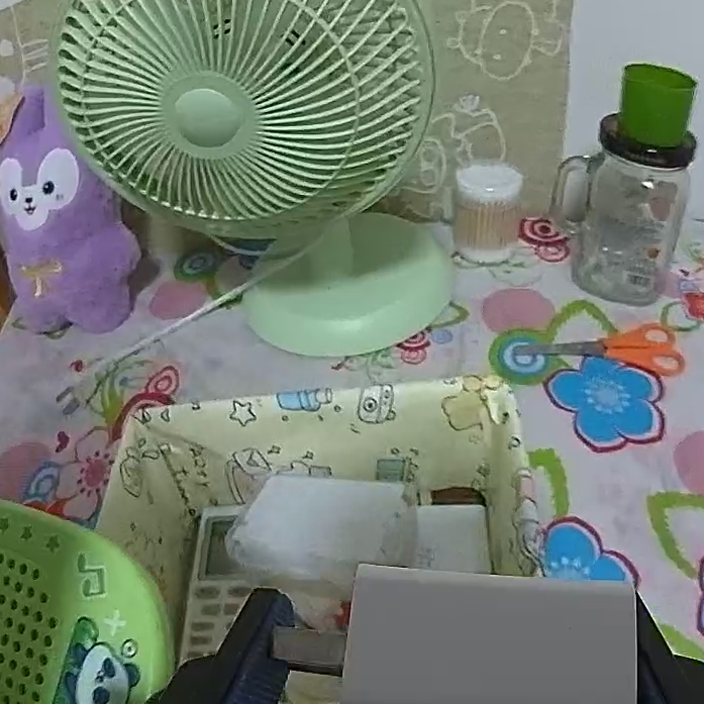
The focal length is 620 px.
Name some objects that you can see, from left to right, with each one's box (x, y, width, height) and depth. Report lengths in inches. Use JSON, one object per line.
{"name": "white plastic container", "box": [452, 163, 71, 101], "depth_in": 18.2}
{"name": "orange-handled scissors", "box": [526, 323, 160, 54], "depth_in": 17.4}
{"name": "glass mason jar mug", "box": [549, 114, 147, 192], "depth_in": 15.9}
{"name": "green plastic cup", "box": [619, 63, 78, 85], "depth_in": 13.5}

